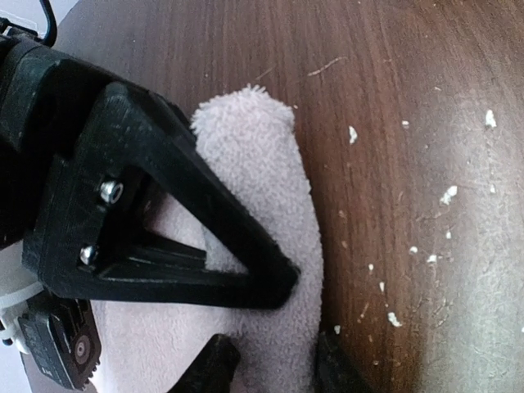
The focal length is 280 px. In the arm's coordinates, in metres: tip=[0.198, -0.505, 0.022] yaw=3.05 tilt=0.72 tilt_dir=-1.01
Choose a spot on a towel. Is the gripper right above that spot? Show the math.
Towel: pixel (151, 341)
Going straight down, the gripper lands at: (271, 347)
Offset right in the picture ≈ -0.065 m
Offset up in the picture ≈ -0.013 m (measured in the arm's xy plane; from this camera angle, the point appears above the landing spot)
Picture right, in the arm's axes = (cos(yaw), sin(yaw)) = (cos(3.05), sin(3.05)) = (-0.996, 0.091)
Picture up, in the arm's axes = (-sin(yaw), cos(yaw)) = (-0.091, -0.996)
Move = offset right × picture right + offset up × picture up = -0.065 × (-0.996, 0.091) + (-0.013) × (-0.091, -0.996) = (0.066, 0.007) m
Target = tip + move = (0.198, -0.505) + (0.066, 0.007) = (0.264, -0.498) m
Length of the move = √(0.066² + 0.007²) = 0.066 m
Lined up (within 0.02 m)? 0.066 ≥ 0.02, so no
